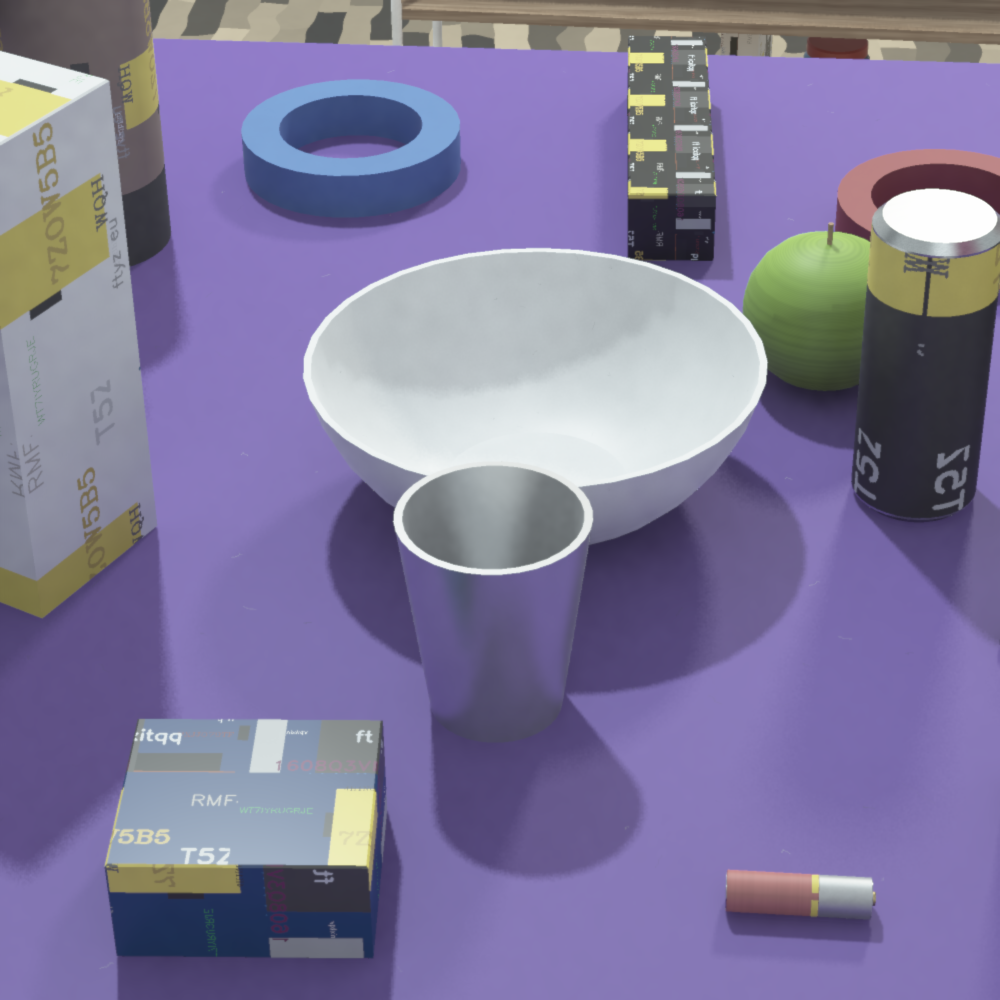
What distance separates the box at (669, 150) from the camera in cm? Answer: 127.1 cm
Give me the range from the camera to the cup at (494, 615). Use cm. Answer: 90.2 cm
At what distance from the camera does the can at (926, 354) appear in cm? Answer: 101.1 cm
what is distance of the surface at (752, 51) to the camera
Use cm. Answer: 263.8 cm
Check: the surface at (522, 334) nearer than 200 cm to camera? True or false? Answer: true
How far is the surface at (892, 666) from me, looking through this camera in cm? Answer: 98.2 cm
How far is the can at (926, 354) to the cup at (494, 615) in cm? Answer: 22.8 cm
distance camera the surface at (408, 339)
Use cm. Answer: 111.5 cm
